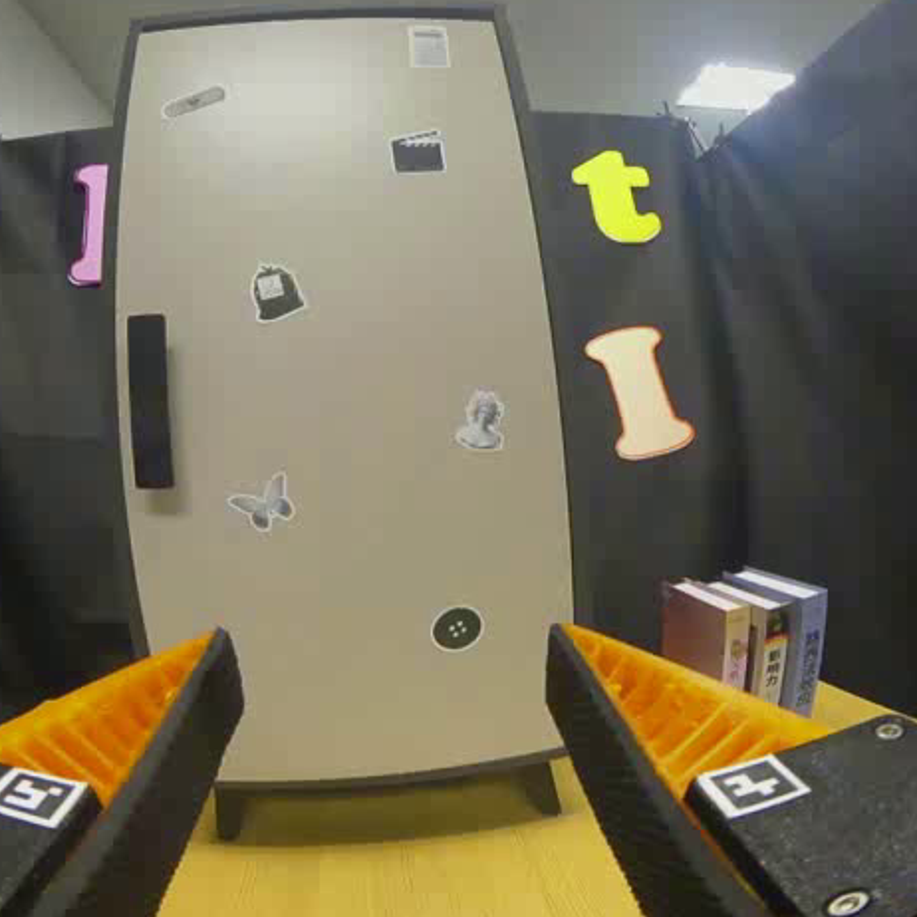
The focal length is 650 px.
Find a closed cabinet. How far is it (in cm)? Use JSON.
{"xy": [346, 417], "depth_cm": 49.3}
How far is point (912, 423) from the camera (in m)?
0.69
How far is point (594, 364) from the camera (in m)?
1.38
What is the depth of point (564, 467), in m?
0.50
